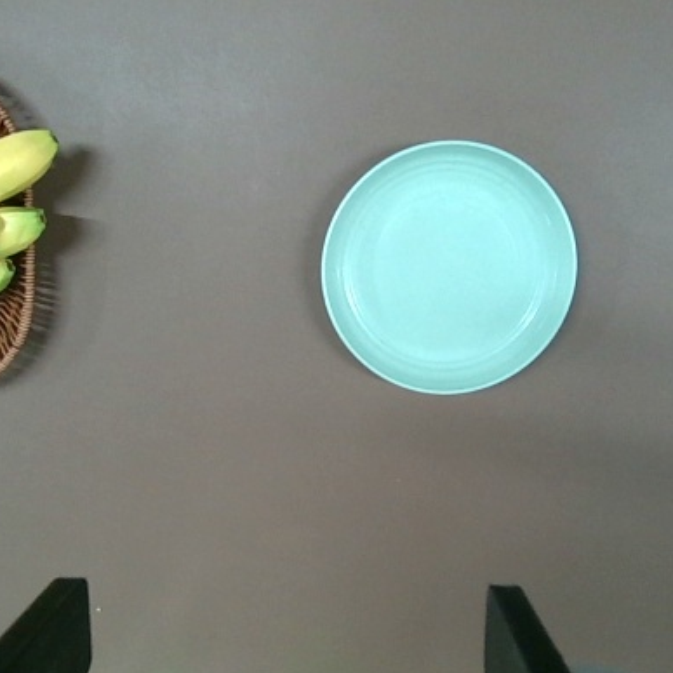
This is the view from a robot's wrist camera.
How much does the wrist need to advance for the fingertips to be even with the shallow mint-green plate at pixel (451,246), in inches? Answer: 15.5 in.
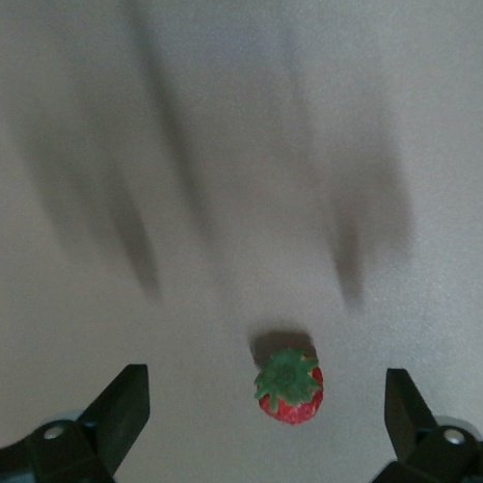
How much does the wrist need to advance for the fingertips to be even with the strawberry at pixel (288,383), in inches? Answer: 0.8 in.
